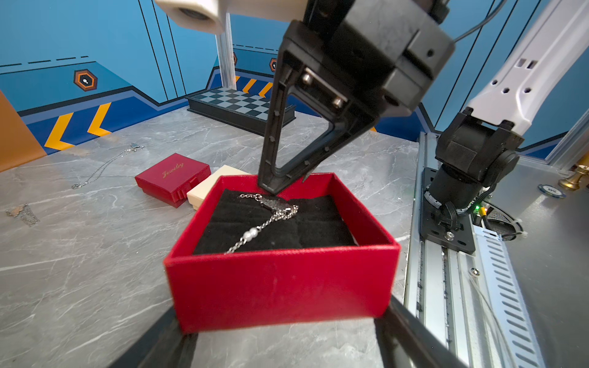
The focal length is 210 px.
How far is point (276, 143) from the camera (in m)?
0.129
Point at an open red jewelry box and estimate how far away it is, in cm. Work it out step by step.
Position in the image: (281, 286)
Edge pixels: (165, 258), (394, 238)
Apparent size = √((394 - 165)² + (258 - 238)²) = 230 px
True size ≈ 7.7 cm
Distance from the camera = focal length × true size / apparent size = 210 × 7.7 / 230 = 7.0 cm
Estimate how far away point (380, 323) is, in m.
0.089
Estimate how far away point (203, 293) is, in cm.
6.8
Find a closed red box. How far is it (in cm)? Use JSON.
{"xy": [173, 176], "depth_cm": 34.7}
